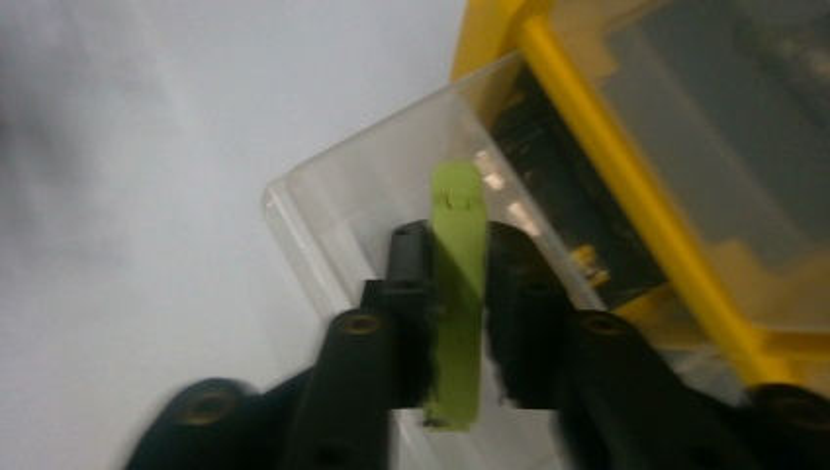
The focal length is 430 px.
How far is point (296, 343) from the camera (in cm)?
22.5
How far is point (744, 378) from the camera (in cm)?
12.0
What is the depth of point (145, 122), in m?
0.25
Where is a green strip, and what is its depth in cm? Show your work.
Location: (457, 294)
Endpoints: (453, 430), (460, 161)
Apparent size = √((460 - 453)² + (430 - 161)²) = 269 px
Physical size ≈ 5.6 cm
Distance from the camera = focal length × physical size / apparent size = 430 × 5.6 / 269 = 9.0 cm
